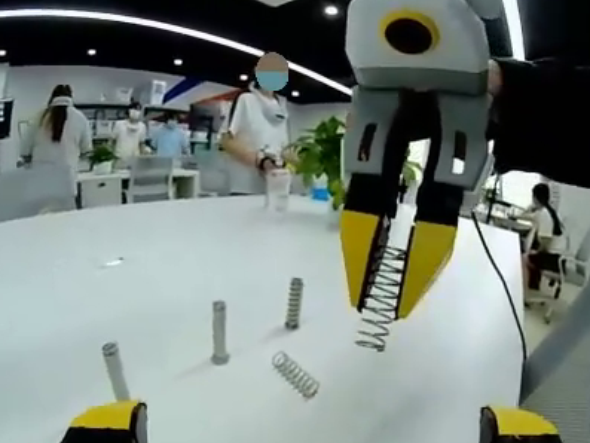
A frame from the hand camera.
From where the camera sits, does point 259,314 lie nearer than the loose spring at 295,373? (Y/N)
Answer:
N.
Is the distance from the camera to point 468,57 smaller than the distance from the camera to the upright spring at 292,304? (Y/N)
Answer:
Y.
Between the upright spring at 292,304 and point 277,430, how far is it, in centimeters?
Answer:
15.6
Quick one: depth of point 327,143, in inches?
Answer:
35.4
